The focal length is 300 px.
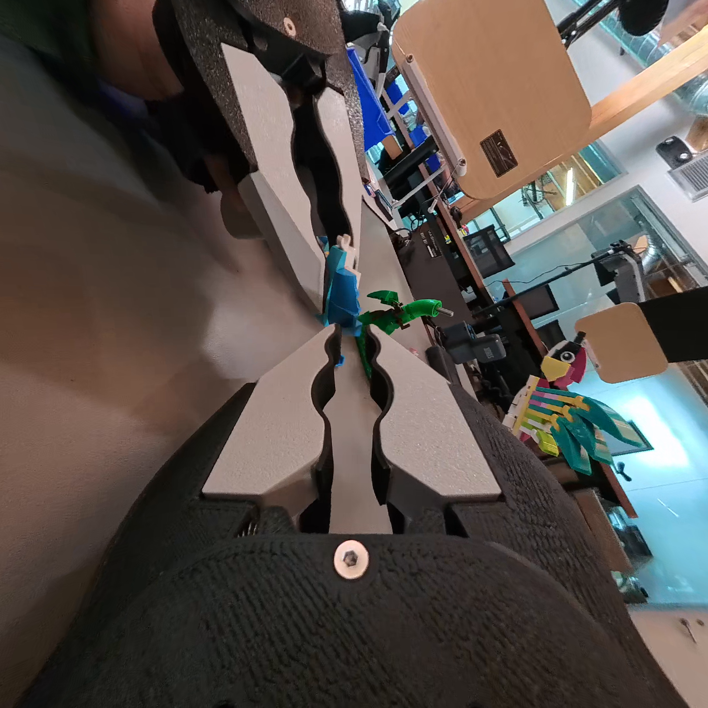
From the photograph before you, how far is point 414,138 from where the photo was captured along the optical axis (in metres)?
2.31

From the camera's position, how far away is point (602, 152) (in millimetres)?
3269

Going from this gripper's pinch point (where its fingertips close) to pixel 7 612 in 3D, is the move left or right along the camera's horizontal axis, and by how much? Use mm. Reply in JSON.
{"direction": "left", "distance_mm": 83}

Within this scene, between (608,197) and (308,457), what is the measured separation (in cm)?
454.0

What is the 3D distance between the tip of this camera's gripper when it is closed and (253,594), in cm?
12.0

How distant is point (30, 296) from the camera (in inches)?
3.94

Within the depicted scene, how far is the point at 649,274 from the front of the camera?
332.2 centimetres

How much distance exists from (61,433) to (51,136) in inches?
5.13

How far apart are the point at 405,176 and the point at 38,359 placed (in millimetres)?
2443

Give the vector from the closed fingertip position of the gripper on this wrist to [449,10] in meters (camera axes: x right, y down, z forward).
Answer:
(0.160, -0.562, 0.344)

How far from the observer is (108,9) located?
118 millimetres

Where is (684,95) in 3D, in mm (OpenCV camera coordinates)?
(2635, -2059, 2368)

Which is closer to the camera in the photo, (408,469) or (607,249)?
(408,469)

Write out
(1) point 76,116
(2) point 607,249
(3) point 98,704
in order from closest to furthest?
(3) point 98,704 → (1) point 76,116 → (2) point 607,249

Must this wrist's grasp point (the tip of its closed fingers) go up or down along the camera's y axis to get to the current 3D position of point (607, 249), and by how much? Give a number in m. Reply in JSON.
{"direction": "up", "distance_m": 0.483}

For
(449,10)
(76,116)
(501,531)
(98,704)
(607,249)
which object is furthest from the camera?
(607,249)

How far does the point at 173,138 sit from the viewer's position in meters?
0.12

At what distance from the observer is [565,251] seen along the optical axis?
345.6cm

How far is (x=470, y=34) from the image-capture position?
50.0cm

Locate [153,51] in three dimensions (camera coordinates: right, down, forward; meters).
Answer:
(-0.081, -0.122, 0.119)

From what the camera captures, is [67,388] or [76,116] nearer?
[67,388]

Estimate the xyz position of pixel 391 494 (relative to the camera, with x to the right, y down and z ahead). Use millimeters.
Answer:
(9, 35, 73)

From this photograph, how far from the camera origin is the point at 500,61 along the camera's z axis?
50.3cm

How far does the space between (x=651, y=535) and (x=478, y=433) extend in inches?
164.23

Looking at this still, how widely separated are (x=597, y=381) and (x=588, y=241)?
158.8 cm

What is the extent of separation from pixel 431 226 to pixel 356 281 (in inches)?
82.44
